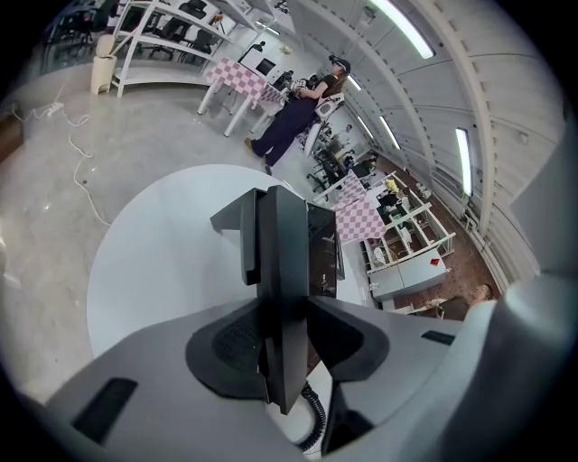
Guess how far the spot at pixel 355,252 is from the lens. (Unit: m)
2.727 m
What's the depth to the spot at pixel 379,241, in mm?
3124 mm
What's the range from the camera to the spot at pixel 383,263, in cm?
223.0 cm
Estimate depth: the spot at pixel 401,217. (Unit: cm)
263.3 cm
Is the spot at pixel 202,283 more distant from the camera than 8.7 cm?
Yes
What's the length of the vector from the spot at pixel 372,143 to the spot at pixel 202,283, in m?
6.804 m
